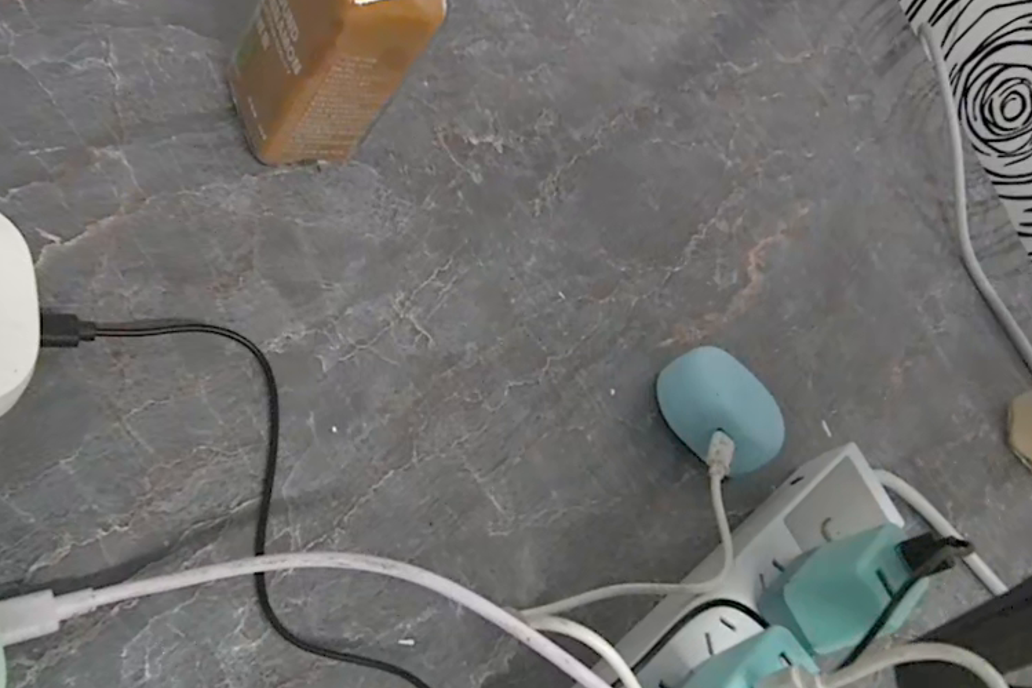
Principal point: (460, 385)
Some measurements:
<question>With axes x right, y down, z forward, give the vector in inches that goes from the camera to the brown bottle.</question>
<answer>(-1.4, -4.4, 11.5)</answer>
